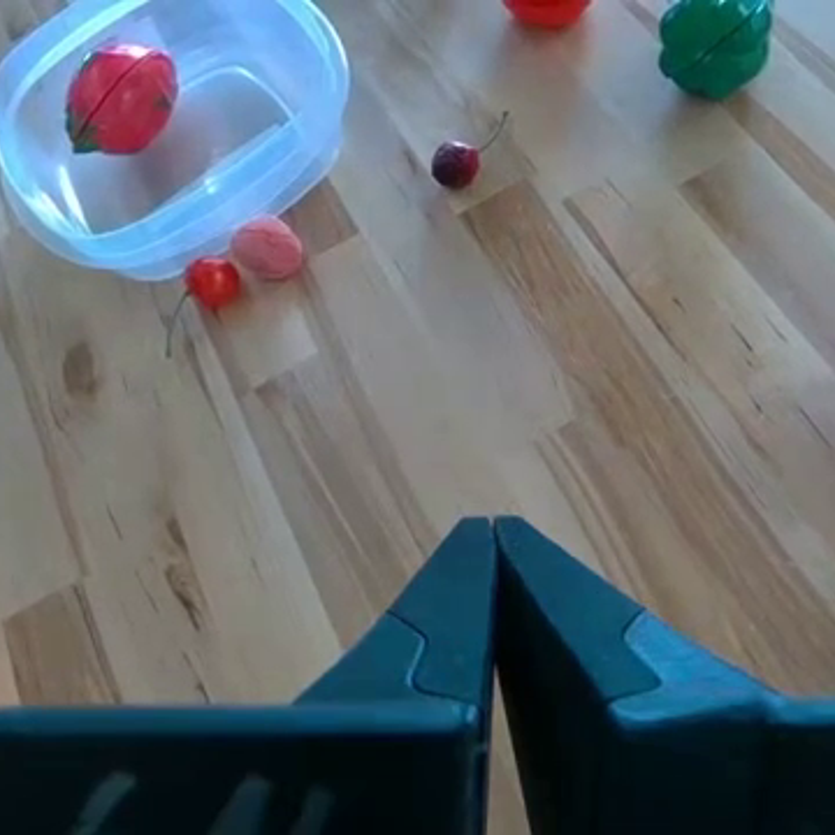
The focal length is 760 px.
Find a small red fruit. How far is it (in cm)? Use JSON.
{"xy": [455, 158], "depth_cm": 36.7}
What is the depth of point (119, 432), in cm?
35.5
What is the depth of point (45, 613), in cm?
32.6
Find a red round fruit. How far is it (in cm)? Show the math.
Position in the image: (121, 91)
Endpoints: (68, 98), (175, 98)
Size in pixels = 175 - 68 = 107 px
True size ~ 5.4 cm
Depth = focal length * true size / size in pixels = 760 * 5.4 / 107 = 38.4 cm
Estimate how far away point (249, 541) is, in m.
0.322
